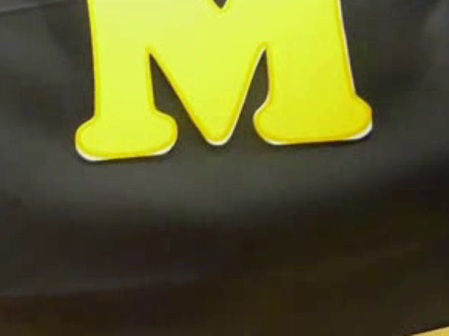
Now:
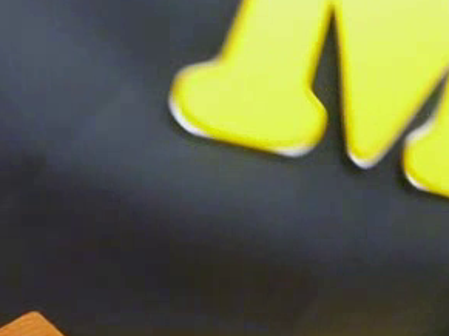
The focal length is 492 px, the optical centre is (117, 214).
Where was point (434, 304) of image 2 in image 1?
[370, 229]
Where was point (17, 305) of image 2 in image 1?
[43, 296]
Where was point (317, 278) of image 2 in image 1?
[238, 232]
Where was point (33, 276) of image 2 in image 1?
[44, 274]
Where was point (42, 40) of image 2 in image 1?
out of view
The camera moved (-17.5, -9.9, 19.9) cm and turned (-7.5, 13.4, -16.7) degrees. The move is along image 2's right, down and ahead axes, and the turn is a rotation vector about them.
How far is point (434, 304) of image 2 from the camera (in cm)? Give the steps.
Match in image 1: (370, 229)
Lens distortion: too large to triangulate
Depth by eye ≈ 46.9 cm
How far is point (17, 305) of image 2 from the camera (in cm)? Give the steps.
Match in image 1: (43, 296)
Lens distortion: too large to triangulate
Depth by eye ≈ 39.7 cm
